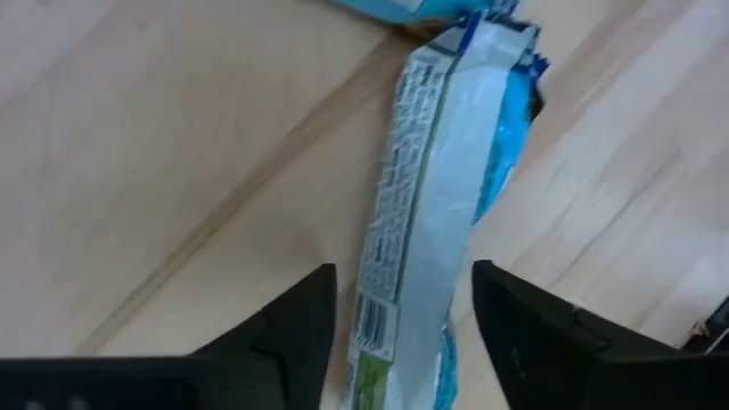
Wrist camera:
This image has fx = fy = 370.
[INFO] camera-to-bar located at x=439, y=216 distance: 94 mm
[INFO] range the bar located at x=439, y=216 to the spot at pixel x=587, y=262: 115 mm
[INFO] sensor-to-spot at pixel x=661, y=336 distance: 209 mm
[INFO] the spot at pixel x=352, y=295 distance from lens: 128 mm
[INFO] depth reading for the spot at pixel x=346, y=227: 121 mm
